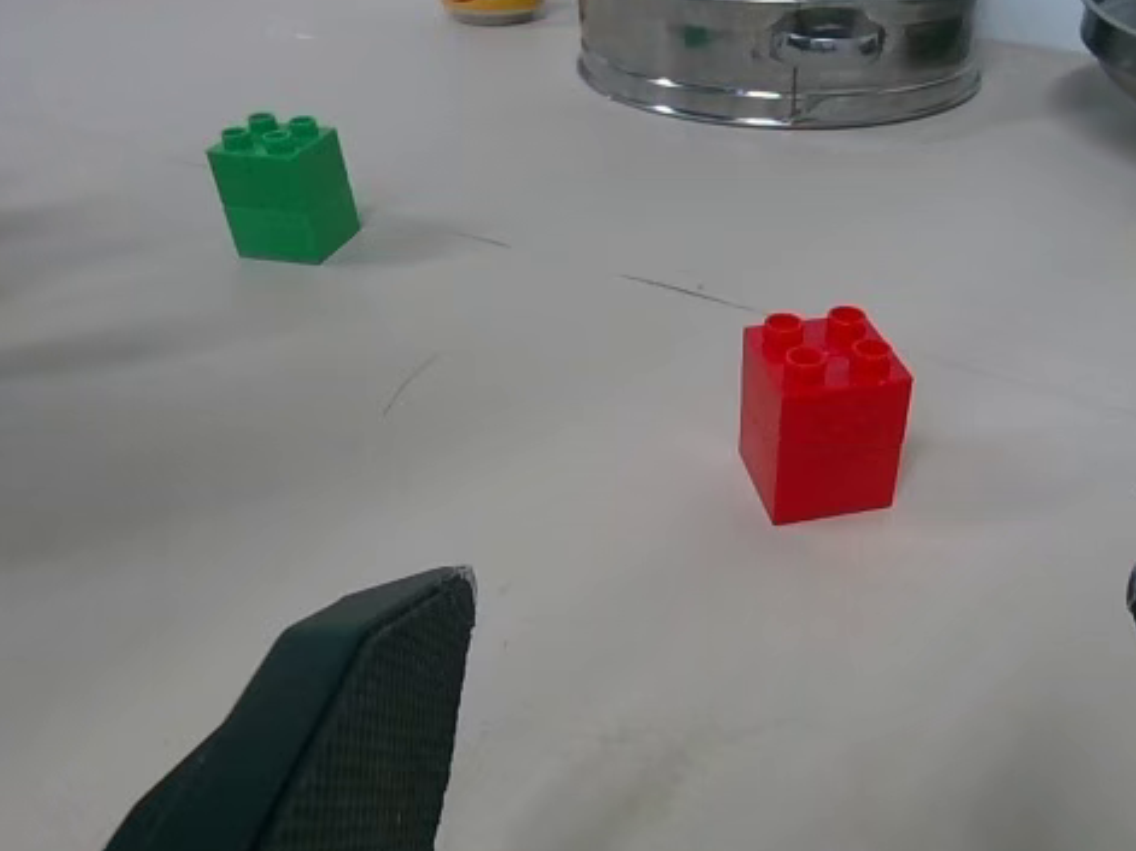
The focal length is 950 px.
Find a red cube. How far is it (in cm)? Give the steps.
Location: (823, 386)
Edge pixels: (826, 319), (826, 517)
Span in the image = 517 - 319 = 198 px
True span ~ 4.4 cm
Depth = focal length * true span / span in the image = 950 * 4.4 / 198 = 21.1 cm
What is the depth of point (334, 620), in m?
0.08
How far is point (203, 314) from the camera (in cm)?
28.9
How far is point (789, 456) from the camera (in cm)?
20.0
